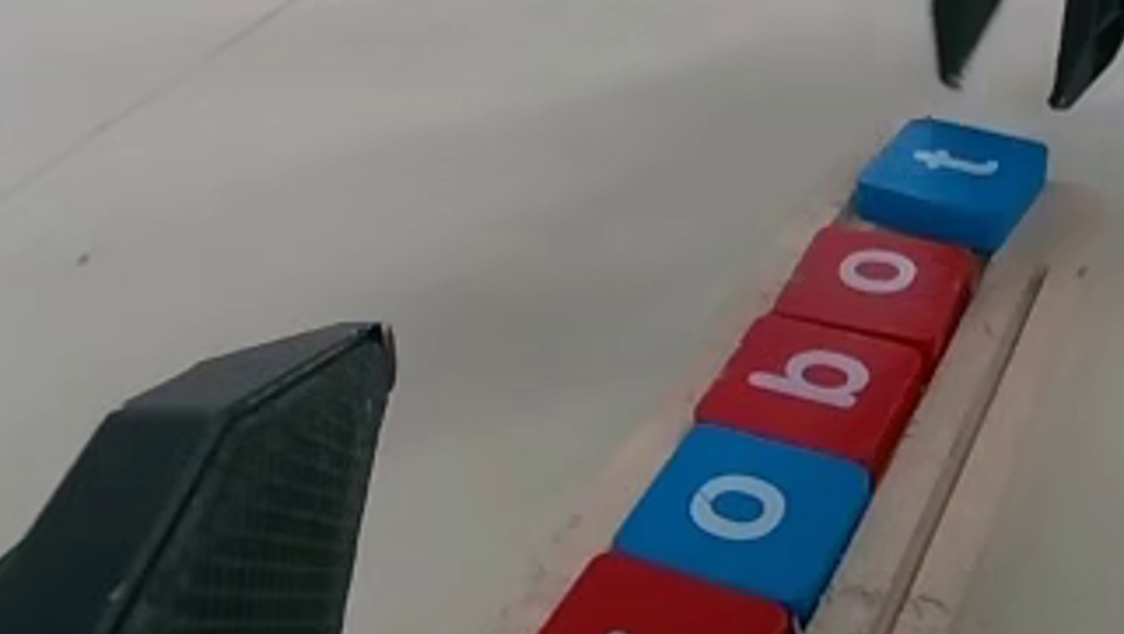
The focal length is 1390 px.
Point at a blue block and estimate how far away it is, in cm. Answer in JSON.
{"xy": [744, 513], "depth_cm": 20.5}
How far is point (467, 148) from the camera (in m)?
0.33
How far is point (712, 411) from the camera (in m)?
0.22
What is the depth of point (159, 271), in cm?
29.5
